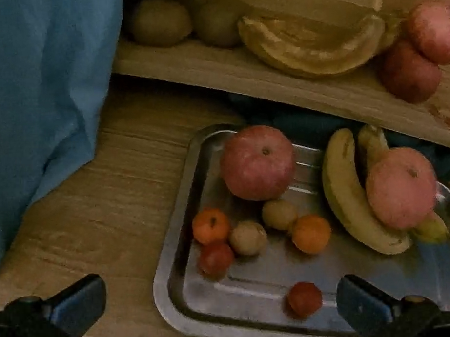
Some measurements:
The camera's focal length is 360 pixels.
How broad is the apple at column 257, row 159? About 6.1 centimetres.
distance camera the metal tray About 26.2 centimetres.
